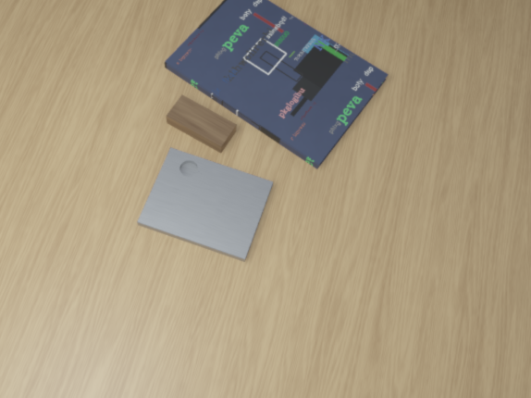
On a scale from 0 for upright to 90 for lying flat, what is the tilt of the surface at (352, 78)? 90°.
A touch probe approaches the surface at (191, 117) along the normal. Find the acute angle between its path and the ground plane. 90°.
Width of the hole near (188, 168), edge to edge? 2 cm.
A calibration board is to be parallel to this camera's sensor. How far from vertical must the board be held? 67°.
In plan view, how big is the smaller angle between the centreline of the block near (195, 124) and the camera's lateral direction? 30°.
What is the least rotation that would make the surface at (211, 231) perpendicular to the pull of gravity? 0°.
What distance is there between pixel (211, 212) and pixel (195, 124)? 10 cm.
